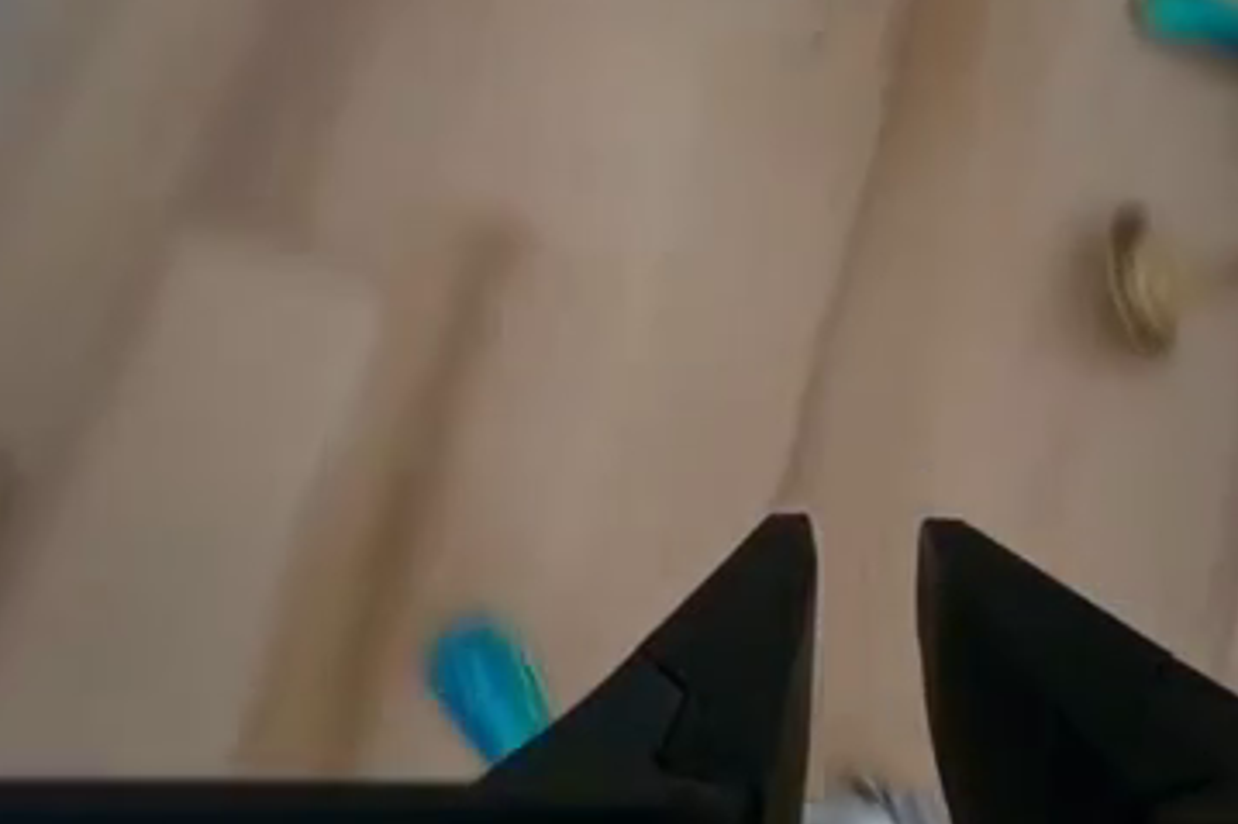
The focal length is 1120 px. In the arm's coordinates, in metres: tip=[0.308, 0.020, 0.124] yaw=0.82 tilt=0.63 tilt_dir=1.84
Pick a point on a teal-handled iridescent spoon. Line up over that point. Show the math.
Teal-handled iridescent spoon: at (1187, 8)
Where the gripper would land: (597, 586)
Gap right in the picture: about 0.161 m
Gap up in the picture: about 0.159 m
Picture right, in the arm's axes = (cos(yaw), sin(yaw)) = (cos(0.82), sin(0.82)) = (0.682, 0.731)
Picture up, in the arm's axes = (-sin(yaw), cos(yaw)) = (-0.731, 0.682)
Move = gap right * picture right + gap up * picture up = 0.161 * (0.682, 0.731) + 0.159 * (-0.731, 0.682) = (-0.006, 0.226) m
New position = tip + move = (0.308, 0.020) + (-0.006, 0.226) = (0.302, 0.246) m
Length of the move = sqrt((-0.006)^2 + 0.226^2) = 0.226 m
Lined up to begin with (within 0.02 m)? 0.226 >= 0.02, so no
